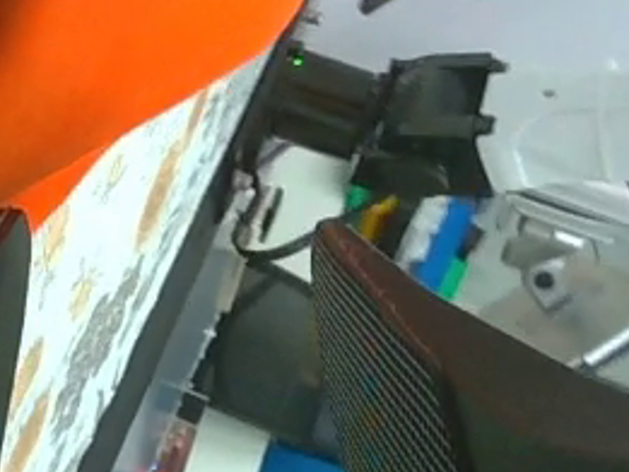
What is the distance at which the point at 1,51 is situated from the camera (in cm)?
10.0

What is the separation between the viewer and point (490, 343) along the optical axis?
98 mm

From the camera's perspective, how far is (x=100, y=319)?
31.2 centimetres

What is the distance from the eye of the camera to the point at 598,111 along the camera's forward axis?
553 mm

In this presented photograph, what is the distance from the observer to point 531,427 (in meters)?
0.07

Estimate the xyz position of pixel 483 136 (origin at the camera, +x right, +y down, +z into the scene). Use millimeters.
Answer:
(97, -60, 571)

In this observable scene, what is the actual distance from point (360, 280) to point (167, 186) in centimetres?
25.1

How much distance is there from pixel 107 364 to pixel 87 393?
24mm

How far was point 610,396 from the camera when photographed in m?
0.09

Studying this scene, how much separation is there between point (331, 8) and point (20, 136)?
832mm

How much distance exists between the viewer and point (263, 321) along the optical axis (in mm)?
2958

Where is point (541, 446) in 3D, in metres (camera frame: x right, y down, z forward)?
(0.014, 0.013, 0.063)

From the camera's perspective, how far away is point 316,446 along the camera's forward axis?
2817mm

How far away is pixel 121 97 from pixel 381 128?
46.4 centimetres

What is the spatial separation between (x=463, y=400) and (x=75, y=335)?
220 mm

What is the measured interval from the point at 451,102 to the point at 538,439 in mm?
533

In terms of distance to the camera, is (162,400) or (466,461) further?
(162,400)

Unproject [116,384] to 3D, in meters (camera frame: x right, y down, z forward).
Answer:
(-0.086, 0.064, 0.411)

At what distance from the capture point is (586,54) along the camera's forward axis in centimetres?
88.3
